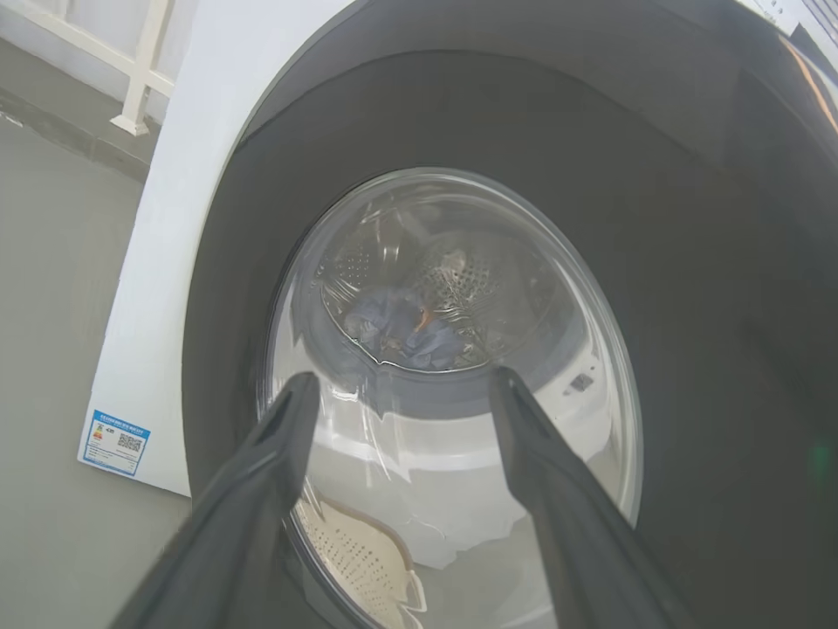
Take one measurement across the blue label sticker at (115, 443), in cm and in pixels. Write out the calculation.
Real size ≈ 6.6 cm
Edges: (88, 434), (143, 454)
Size in pixels = √((143 - 88)² + (454 - 434)²) = 59 px
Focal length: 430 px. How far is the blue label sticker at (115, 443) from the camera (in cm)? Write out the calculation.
Depth = focal length · real size / size in pixels = 430 · 6.6 / 59 = 48.1 cm
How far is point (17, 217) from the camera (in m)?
0.75
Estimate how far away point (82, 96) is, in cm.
95.4
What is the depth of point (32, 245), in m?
0.73
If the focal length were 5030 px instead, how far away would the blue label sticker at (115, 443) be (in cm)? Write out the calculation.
Depth = focal length · real size / size in pixels = 5030 · 6.6 / 59 = 562.7 cm
